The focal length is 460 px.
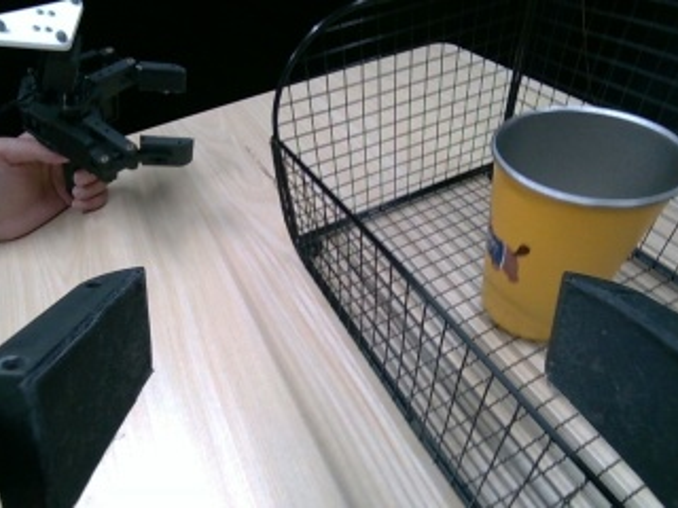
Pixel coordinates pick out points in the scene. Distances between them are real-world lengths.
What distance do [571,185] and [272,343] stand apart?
207 mm

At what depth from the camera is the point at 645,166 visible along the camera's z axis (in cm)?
24.4

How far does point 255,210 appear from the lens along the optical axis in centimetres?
40.3

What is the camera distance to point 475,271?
0.334 metres

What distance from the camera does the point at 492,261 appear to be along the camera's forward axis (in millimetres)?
266

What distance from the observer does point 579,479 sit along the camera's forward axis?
232 millimetres

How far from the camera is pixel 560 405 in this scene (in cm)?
25.8

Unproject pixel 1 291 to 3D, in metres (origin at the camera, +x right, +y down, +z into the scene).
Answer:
(-0.271, 0.030, 0.347)

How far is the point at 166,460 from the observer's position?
247 mm

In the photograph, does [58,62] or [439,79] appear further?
[439,79]

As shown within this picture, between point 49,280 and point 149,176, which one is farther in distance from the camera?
point 149,176

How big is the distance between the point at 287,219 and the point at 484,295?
15.0 centimetres

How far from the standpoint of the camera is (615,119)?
0.249 metres

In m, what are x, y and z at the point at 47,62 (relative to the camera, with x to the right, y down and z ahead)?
(-0.204, -0.135, 0.305)

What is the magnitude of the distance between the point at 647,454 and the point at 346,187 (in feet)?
1.181

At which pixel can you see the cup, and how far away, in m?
(579,216), 0.206 m

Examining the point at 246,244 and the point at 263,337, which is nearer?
the point at 263,337

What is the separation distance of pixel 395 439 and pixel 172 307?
0.587ft
